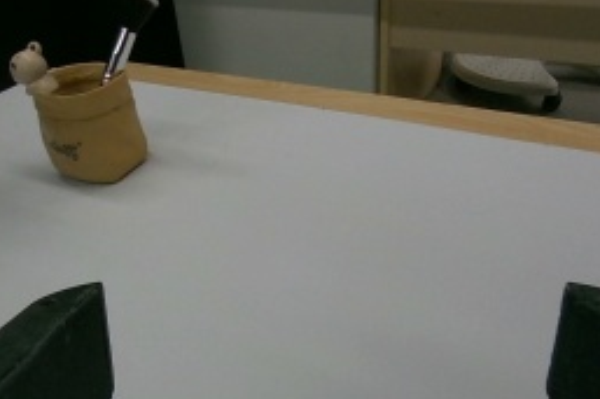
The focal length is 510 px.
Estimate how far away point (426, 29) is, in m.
1.408
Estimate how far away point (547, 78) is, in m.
1.718
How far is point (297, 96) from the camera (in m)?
0.568
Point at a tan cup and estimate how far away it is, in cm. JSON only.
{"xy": [94, 138], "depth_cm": 39.2}
